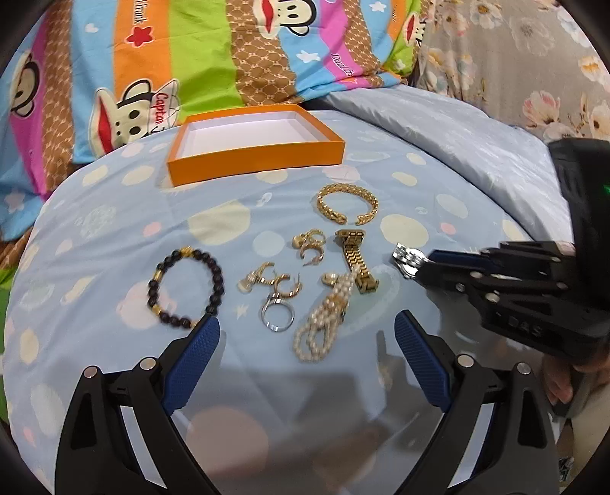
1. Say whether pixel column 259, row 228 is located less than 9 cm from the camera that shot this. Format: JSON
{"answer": false}
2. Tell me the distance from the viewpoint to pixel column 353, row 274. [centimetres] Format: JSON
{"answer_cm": 16.0}
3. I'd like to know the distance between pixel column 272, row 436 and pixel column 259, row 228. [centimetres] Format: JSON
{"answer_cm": 15.2}
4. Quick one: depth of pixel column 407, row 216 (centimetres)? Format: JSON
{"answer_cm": 22.0}
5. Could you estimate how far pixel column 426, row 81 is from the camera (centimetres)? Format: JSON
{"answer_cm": 85.9}
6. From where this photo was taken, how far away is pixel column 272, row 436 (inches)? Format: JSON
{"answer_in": 3.6}
